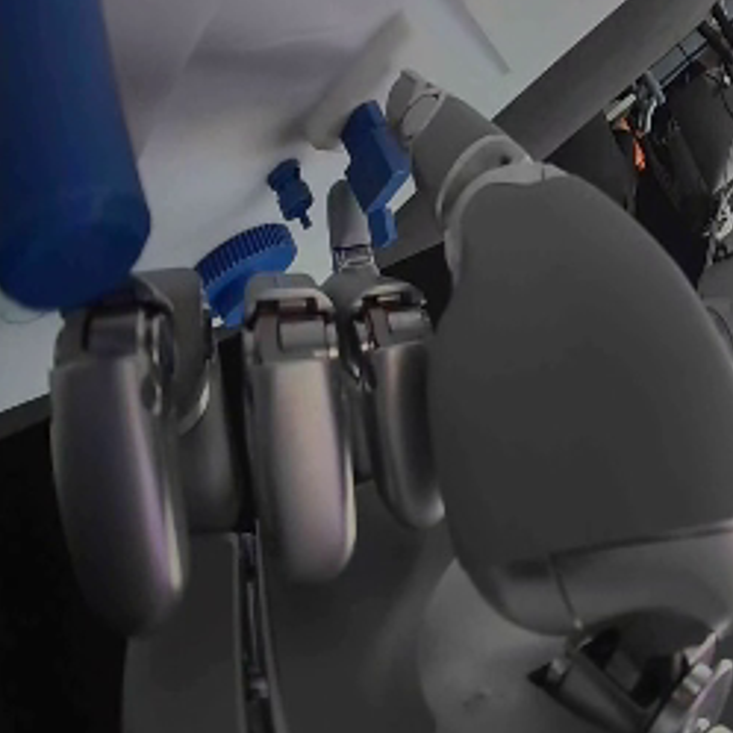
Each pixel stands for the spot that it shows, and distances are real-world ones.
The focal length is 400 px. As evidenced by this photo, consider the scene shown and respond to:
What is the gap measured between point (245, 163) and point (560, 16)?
15.7cm

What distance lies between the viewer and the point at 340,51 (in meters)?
0.103

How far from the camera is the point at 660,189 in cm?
195.5

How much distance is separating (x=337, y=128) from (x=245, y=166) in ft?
0.113

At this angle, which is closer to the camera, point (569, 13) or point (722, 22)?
point (569, 13)

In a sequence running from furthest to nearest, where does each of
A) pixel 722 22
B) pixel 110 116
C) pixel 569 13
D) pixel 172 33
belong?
pixel 722 22, pixel 569 13, pixel 172 33, pixel 110 116

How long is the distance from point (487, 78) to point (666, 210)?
2.651m

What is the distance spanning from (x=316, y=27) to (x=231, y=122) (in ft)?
0.111

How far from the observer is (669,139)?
65.52 inches

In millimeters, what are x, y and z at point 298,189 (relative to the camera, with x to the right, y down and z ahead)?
(-27, -53, 146)

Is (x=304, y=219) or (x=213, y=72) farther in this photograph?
(x=304, y=219)

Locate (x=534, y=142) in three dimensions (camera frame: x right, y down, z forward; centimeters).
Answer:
(20.9, -22.2, 42.7)

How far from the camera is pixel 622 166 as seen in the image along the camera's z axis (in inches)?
43.47

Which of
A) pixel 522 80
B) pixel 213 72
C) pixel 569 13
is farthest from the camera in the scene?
pixel 522 80

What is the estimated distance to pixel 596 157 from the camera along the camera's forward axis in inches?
43.09

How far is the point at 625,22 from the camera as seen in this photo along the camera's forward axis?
22.0 cm

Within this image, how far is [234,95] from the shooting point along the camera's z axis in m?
0.095

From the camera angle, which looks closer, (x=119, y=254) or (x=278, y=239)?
(x=119, y=254)

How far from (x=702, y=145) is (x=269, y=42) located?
163.8cm

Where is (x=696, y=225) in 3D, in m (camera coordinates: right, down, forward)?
(1.973, -0.583, 1.746)

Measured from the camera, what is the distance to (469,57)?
0.144 m

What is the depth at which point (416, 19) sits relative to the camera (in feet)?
0.346

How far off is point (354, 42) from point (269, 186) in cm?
6.5
